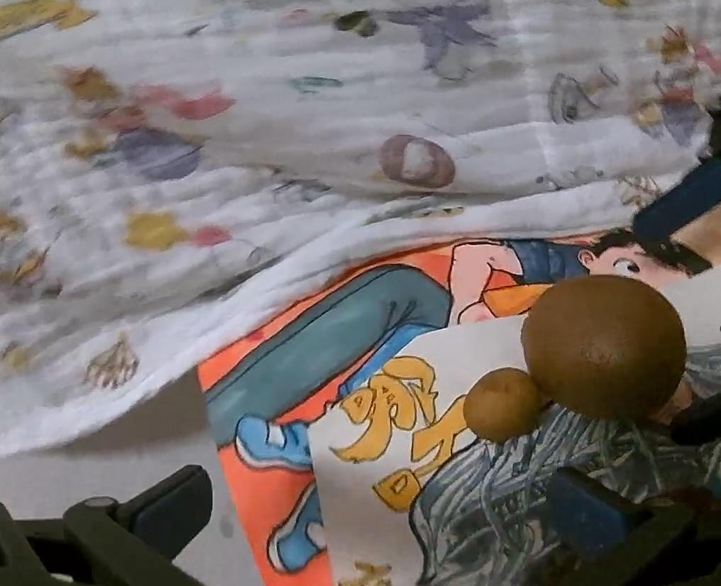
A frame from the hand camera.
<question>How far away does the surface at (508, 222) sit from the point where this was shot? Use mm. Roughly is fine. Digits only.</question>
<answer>263</answer>
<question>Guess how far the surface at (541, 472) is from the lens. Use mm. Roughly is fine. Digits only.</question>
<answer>169</answer>
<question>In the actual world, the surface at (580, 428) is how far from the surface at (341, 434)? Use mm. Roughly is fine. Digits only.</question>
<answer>92</answer>
